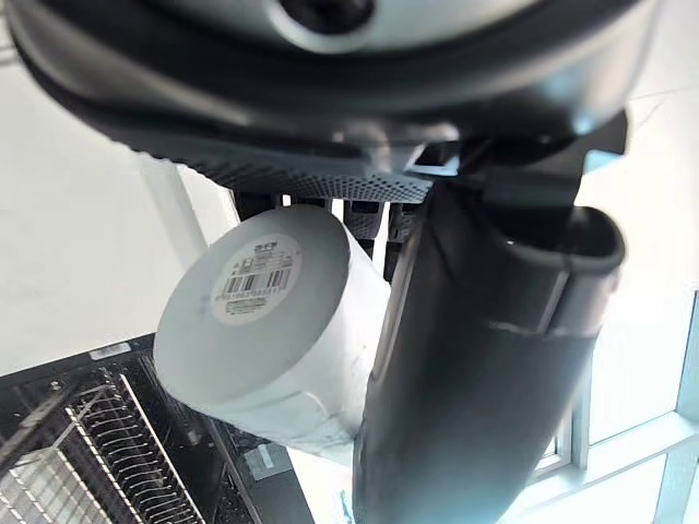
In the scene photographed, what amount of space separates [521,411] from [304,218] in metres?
0.077

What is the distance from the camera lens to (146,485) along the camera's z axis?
2.242 ft

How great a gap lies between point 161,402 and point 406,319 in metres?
0.750

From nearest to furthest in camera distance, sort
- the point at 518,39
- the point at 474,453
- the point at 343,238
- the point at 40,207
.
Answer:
the point at 518,39 → the point at 474,453 → the point at 343,238 → the point at 40,207

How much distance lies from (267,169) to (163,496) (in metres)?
0.898

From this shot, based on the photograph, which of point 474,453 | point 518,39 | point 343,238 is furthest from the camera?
point 343,238

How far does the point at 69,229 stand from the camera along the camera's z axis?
520mm

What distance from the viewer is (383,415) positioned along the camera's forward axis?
0.069 m

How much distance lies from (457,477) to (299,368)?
0.040 meters

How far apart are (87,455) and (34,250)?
409mm

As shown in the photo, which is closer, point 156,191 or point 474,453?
point 474,453

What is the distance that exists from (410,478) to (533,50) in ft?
0.251

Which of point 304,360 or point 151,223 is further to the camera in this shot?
point 151,223

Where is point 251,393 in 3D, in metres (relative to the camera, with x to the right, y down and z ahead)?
(-0.027, 0.029, 0.078)

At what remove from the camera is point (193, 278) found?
110 mm

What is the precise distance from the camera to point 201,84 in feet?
0.146

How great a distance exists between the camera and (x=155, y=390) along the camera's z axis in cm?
63.3

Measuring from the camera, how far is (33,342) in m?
0.560

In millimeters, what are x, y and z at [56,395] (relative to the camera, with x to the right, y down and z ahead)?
(-563, 225, 597)

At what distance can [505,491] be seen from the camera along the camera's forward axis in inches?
2.61

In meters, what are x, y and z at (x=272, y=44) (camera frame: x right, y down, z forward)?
(-0.012, -0.029, 0.042)

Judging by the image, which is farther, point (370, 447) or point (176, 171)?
point (176, 171)

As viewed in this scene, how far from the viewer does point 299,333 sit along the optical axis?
81mm
